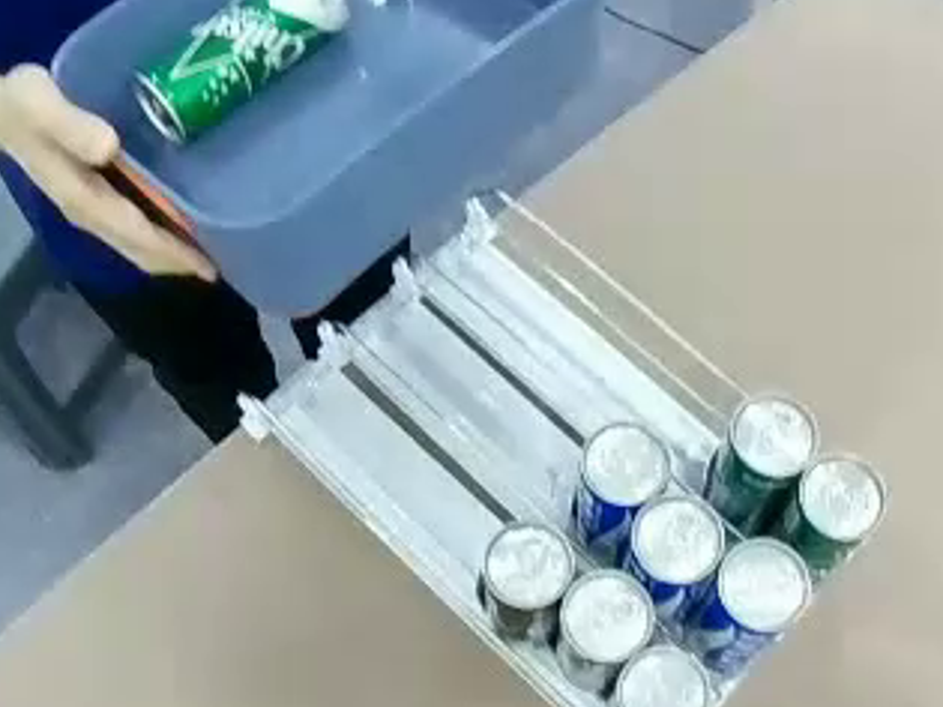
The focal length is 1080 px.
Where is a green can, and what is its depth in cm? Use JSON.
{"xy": [836, 504], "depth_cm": 58.5}
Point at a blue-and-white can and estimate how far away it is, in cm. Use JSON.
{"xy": [755, 597], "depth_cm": 57.1}
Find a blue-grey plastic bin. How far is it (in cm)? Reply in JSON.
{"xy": [405, 58], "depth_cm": 63.6}
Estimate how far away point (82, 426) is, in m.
1.772
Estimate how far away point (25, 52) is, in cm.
64.8
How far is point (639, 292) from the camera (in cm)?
80.0
